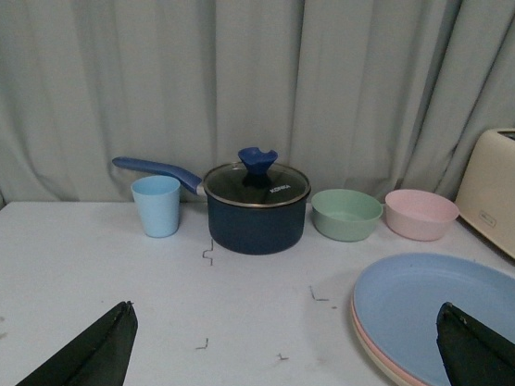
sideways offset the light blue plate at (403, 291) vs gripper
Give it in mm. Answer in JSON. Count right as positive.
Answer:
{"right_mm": 198}
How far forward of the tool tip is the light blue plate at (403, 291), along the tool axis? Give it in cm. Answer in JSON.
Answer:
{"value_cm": 29.7}
